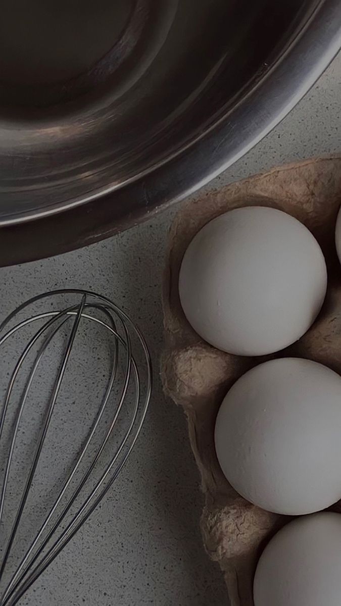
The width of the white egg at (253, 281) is 44 millimetres.
